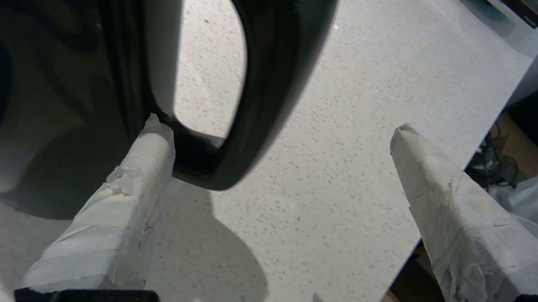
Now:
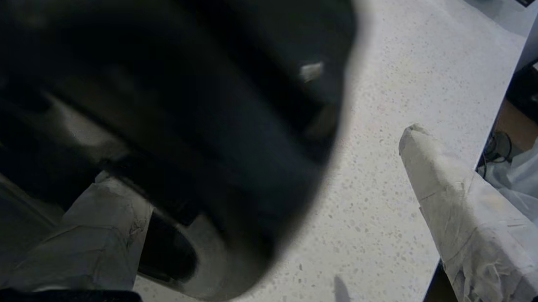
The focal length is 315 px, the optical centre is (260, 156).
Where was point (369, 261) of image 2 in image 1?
[359, 220]
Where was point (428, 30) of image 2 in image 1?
[439, 40]
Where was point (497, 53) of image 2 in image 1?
[502, 68]
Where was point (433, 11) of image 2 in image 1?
[446, 24]
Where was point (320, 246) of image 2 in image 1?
[319, 201]
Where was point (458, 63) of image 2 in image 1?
[463, 72]
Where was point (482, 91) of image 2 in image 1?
[483, 100]
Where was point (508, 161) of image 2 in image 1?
[512, 186]
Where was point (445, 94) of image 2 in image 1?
[448, 97]
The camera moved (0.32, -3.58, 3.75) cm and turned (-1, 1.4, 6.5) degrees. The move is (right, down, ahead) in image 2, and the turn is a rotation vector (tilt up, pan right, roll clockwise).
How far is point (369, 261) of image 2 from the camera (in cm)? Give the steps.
Same point in image 1: (359, 220)
Lens distortion: small
Without the rotation = (359, 220) rotated by (1, -1.4, -6.5) degrees = (357, 203)
Shift in y = 203 − 261 = -58 px
Pixels from centre = 203 − 156 = 47 px
Depth = (focal length × move down − pixels from centre × move ahead) ÷ shift = (315 × (-3.58) − 47 × 3.75) ÷ (-58) = (-1127.7 − 176.25) ÷ (-58) = -1303.95 ÷ (-58) = 22.5 cm
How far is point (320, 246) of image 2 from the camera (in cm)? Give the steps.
Same point in image 1: (319, 201)
Lens distortion: small
Without the rotation = (319, 201) rotated by (1, -1.4, -6.5) degrees = (315, 189)
Shift in y = 189 − 246 = -57 px
Pixels from centre = 189 − 156 = 33 px
Depth = (focal length × move down − pixels from centre × move ahead) ÷ shift = (315 × (-3.58) − 33 × 3.75) ÷ (-57) = (-1127.7 − 123.75) ÷ (-57) = -1251.45 ÷ (-57) = 22.0 cm
